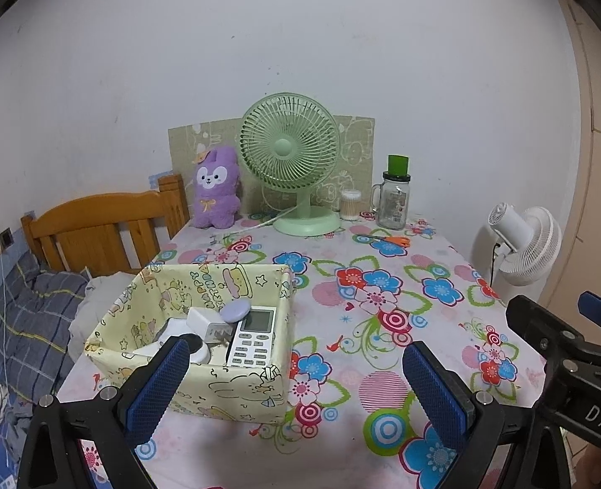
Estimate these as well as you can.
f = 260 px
Question: Tell me how far it is between the point at (455, 367) and the white charger seen at (203, 322). Use millimeters. Answer in a sentence.
Answer: As the crow flies, the point at (455, 367) to the white charger seen at (203, 322) is 314 mm.

Question: Let me know the depth of the remote seen at (252, 343). Use millimeters. Answer in a sentence.
Answer: The z-distance from the camera to the remote seen at (252, 343) is 251 mm.

Question: Depth of the lilac disc seen at (237, 309) minus depth of the point at (146, 362), in millimeters? Answer in a sentence.
Answer: The range offset of the lilac disc seen at (237, 309) beyond the point at (146, 362) is 123 mm.

Question: How far off is the white charger seen at (203, 322) from whoever took this picture, in millimeters? Answer in a sentence.
Answer: The white charger seen at (203, 322) appears at a camera distance of 267 mm.

Question: Estimate depth: the point at (334, 176). Use millimeters. Answer in a sentence.
Answer: The point at (334, 176) lies at roughly 721 mm from the camera.

Question: Report the depth value at the point at (169, 178). Use millimeters. Answer in a sentence.
Answer: Seen from the camera, the point at (169, 178) lies at a depth of 663 mm.

Question: Compute the depth of the point at (455, 367) in camera coordinates. Use millimeters. Answer in a sentence.
Answer: The distance from the camera to the point at (455, 367) is 255 mm.

Question: Is the point at (124, 300) less than 200 mm away from where the picture was taken? (yes/no)
Answer: no

